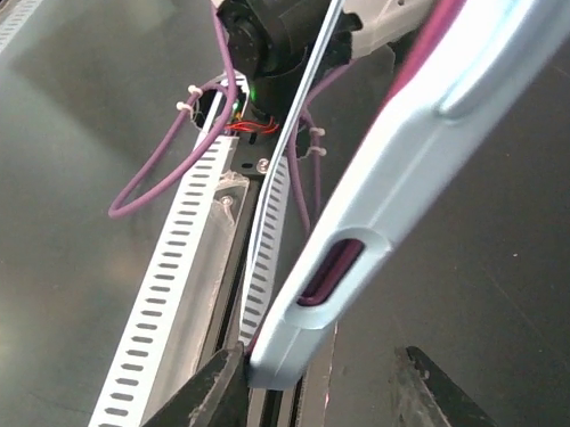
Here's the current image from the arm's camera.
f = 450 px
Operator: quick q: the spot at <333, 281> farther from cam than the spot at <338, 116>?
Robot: No
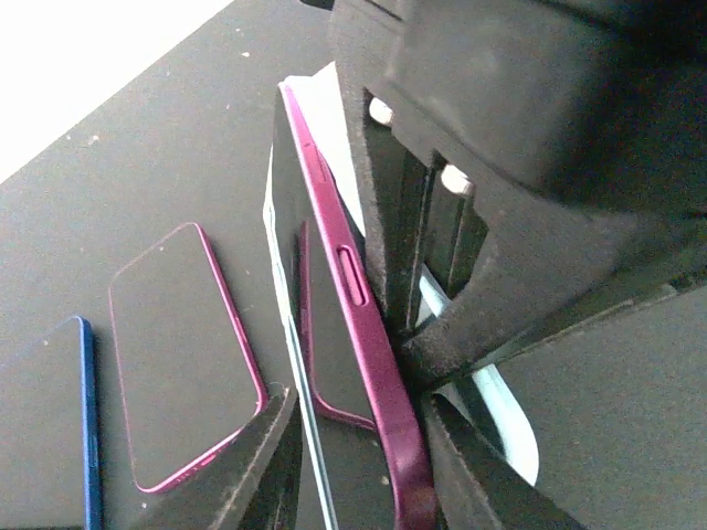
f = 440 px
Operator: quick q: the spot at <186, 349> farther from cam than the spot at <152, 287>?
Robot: No
